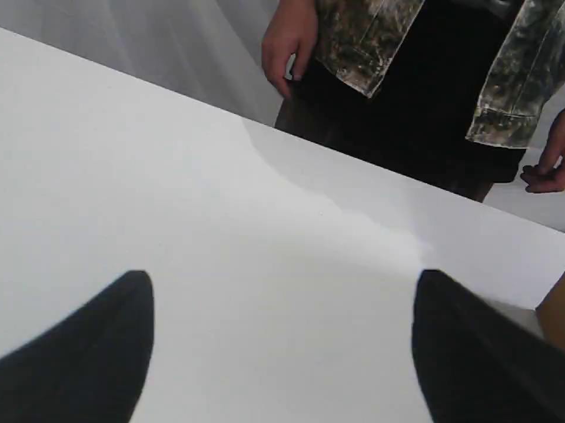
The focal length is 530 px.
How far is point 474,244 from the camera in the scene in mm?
568

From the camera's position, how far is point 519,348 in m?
0.085

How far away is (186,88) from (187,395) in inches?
36.84

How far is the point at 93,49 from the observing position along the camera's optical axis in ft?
3.408

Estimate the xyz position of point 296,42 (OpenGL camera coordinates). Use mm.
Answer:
(19, 228, -703)

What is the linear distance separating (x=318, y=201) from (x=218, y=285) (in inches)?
7.07

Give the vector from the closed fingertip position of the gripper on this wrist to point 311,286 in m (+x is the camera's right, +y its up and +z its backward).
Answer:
(0.022, -0.037, -0.300)

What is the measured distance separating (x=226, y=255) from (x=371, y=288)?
0.408ft

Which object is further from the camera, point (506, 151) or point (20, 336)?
point (506, 151)

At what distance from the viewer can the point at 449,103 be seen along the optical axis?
70.3 centimetres

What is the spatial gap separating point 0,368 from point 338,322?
0.339 meters

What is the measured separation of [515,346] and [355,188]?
500 mm

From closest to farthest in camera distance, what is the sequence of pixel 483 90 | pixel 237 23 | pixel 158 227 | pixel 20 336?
pixel 20 336 < pixel 158 227 < pixel 483 90 < pixel 237 23

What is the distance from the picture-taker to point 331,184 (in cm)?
57.3

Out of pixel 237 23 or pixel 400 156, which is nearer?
pixel 400 156

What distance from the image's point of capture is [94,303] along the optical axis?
98 mm

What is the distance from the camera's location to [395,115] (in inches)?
28.68

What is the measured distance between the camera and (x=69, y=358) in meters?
0.081

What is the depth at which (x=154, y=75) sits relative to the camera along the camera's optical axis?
3.669ft

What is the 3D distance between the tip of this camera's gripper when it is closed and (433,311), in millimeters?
32

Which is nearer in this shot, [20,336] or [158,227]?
[20,336]

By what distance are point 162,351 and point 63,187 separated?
0.168 meters

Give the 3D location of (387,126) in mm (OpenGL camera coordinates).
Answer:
(148, 120, -740)

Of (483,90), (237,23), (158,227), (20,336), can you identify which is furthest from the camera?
(237,23)

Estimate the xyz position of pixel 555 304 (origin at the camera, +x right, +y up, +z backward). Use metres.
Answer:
(0.240, -0.081, -0.476)

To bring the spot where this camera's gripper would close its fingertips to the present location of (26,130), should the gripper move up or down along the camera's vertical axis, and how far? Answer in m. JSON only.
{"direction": "up", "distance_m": 0.093}

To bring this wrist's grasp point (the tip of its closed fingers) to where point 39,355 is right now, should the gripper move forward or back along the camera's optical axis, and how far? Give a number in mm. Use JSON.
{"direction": "back", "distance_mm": 41}
